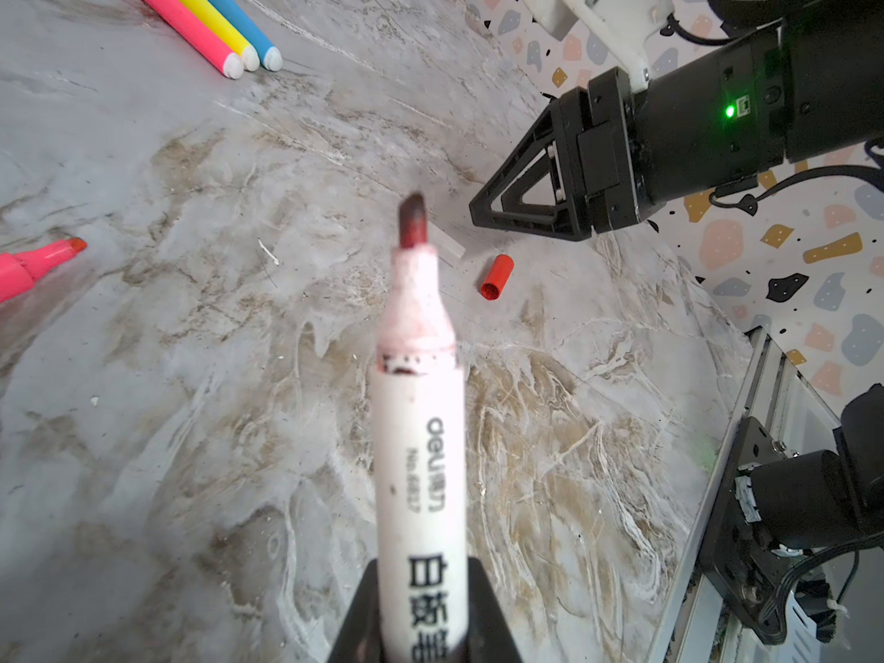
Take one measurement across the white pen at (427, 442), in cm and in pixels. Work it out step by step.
Real span: about 1.5 cm
Endpoints: (373, 443), (465, 442)
Span in the image = sqrt((465 - 373)^2 + (443 - 442)^2) = 92 px
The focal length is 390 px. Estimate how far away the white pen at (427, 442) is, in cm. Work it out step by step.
Depth = focal length * real span / span in the image = 390 * 1.5 / 92 = 6.4 cm
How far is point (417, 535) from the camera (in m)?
0.061
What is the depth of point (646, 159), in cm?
19.4
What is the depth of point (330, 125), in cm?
30.5
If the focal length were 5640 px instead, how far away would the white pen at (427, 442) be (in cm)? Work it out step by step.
Depth = focal length * real span / span in the image = 5640 * 1.5 / 92 = 92.0 cm
